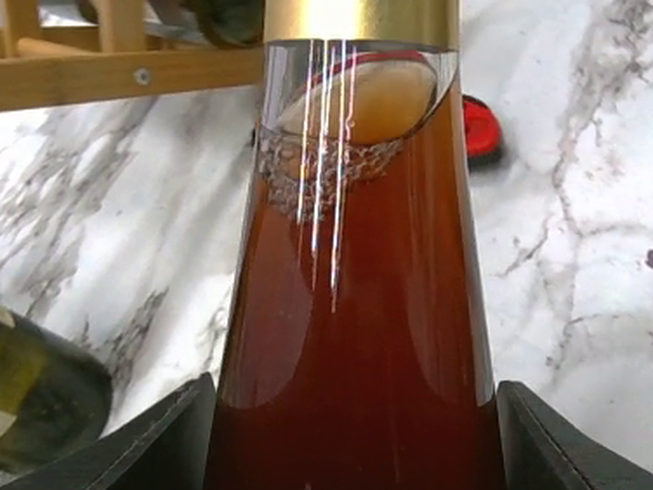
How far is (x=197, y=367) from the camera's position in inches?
13.90

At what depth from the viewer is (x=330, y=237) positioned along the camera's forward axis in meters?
0.109

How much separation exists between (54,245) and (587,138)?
33.8 cm

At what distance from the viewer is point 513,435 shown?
0.121 metres

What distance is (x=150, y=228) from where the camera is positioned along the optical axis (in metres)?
0.426

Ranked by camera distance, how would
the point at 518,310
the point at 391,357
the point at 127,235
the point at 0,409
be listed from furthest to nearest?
the point at 127,235 → the point at 0,409 → the point at 518,310 → the point at 391,357

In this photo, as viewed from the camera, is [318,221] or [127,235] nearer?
[318,221]

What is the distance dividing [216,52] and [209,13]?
2.2 centimetres

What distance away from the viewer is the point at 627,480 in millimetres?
84

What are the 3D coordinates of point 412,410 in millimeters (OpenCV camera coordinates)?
(14, 26, 106)

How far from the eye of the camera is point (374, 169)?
11.0 centimetres

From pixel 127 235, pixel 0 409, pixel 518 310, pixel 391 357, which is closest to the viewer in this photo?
pixel 391 357

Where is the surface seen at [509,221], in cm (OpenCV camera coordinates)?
(8.4, -1.1, 31.0)

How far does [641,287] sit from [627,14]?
15.2 centimetres

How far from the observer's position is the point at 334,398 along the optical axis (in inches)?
4.15

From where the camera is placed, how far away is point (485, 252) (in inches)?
12.12

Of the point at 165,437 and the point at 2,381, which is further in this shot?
the point at 2,381

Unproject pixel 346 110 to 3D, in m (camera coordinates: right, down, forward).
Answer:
(0.003, -0.021, 0.111)

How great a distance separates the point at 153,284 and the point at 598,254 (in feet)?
0.805

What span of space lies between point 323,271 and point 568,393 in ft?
0.608

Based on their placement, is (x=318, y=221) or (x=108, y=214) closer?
(x=318, y=221)

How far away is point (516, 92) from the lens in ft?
1.136

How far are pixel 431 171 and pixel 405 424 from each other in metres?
0.041
